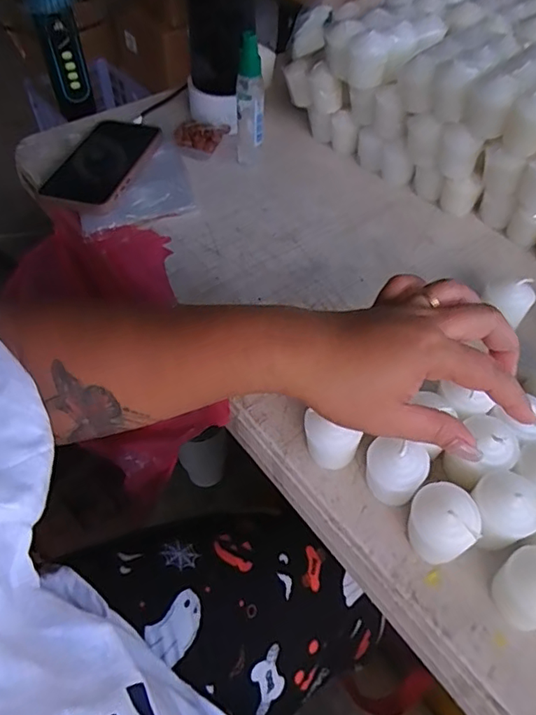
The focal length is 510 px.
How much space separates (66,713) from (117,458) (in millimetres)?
288

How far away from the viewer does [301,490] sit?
35.8 centimetres

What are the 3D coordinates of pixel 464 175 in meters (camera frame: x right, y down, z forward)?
(0.195, -0.180, 0.497)

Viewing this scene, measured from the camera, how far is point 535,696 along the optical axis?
279mm

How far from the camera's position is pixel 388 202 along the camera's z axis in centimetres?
53.8

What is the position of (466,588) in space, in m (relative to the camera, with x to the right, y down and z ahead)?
(0.119, 0.137, 0.311)

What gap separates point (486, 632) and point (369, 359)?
0.176 metres

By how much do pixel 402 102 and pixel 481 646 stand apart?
1.486 ft

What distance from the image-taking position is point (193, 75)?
25.29 inches

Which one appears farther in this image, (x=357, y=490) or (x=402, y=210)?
(x=402, y=210)

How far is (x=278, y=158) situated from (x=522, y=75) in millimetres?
273

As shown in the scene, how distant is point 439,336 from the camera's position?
259 millimetres

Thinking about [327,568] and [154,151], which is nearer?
[327,568]

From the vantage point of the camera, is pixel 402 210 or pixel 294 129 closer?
pixel 402 210

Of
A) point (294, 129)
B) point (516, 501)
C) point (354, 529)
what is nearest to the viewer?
point (516, 501)

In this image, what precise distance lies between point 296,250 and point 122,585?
1.078 feet

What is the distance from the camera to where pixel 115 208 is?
508mm

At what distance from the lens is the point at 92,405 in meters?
0.298

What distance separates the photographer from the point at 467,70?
1.410 feet

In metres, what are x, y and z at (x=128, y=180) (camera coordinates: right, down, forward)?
(-0.147, -0.188, 0.533)

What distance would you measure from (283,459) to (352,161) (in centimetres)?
38.9

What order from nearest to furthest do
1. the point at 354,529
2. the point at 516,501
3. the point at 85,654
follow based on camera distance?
the point at 85,654 → the point at 516,501 → the point at 354,529

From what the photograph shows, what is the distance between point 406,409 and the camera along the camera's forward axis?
0.267m
